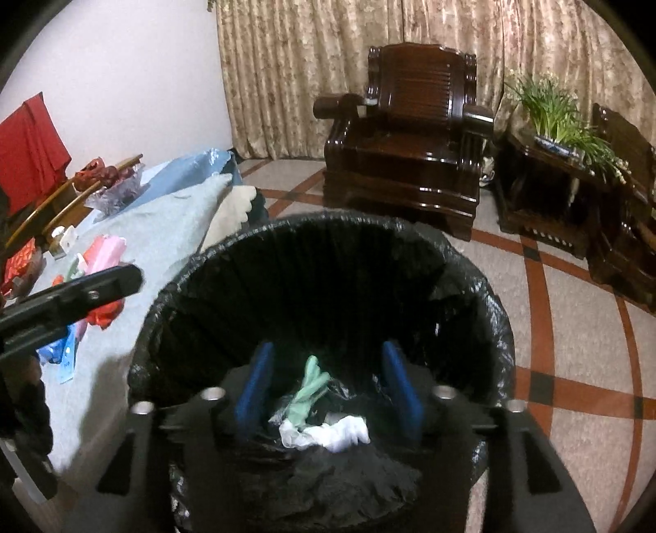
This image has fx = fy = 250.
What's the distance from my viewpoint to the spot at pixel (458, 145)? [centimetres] 112.4 cm
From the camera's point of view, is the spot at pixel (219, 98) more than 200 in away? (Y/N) N
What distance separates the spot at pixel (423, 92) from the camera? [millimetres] 1143 mm
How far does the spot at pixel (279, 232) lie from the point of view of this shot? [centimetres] 29.8 cm
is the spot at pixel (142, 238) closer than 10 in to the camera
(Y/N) N
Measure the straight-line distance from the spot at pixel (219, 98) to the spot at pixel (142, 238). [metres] 2.361 m
